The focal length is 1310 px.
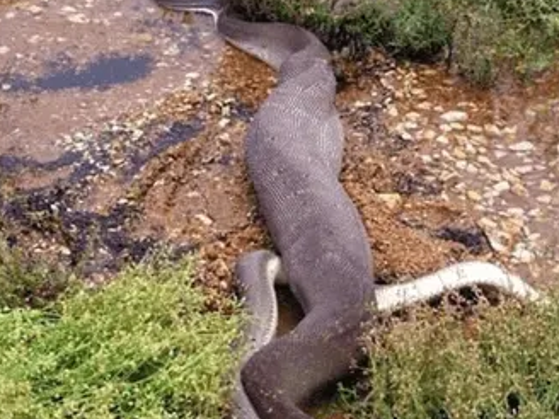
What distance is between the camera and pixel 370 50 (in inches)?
241

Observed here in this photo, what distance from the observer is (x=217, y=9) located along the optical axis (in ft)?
21.6

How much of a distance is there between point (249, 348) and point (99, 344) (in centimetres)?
51

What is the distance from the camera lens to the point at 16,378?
11.1ft

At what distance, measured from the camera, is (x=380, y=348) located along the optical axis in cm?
368

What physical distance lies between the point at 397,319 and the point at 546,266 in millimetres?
728

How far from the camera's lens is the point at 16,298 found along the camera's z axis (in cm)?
394

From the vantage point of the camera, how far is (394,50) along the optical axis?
607cm

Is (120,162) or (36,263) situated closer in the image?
(36,263)

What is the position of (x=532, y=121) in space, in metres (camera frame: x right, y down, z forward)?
(1.06, -0.37, 5.54)

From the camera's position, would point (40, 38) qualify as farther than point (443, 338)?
Yes

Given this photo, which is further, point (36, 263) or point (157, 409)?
point (36, 263)

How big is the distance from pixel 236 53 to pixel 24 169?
1514mm

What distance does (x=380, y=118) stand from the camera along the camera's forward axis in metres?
5.60

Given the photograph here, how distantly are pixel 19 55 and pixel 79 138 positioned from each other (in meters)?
0.96

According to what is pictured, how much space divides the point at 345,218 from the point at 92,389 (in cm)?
140

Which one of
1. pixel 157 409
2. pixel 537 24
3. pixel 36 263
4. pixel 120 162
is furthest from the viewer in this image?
pixel 537 24

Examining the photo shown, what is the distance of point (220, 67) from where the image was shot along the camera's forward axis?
610cm

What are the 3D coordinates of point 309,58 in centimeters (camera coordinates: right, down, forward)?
(13, -67, 581)

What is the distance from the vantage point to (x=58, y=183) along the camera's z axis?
499 cm

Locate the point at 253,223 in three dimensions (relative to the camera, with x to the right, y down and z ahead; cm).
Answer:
(-10, 5, 482)

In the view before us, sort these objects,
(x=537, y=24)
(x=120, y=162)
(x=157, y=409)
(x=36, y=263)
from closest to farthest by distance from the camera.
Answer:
1. (x=157, y=409)
2. (x=36, y=263)
3. (x=120, y=162)
4. (x=537, y=24)

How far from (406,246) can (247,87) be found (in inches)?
62.0
